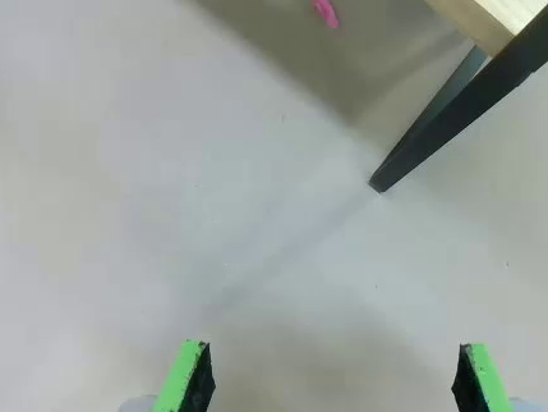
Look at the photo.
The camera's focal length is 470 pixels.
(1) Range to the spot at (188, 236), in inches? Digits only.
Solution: 10.2
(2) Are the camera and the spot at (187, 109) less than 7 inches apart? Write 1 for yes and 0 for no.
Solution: 0
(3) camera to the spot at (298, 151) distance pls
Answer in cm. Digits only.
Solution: 26.3
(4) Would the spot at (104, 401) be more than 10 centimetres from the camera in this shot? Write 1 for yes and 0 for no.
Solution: 1
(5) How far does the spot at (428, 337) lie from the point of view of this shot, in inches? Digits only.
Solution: 9.5
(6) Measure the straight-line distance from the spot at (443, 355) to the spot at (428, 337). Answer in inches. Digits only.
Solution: 0.6
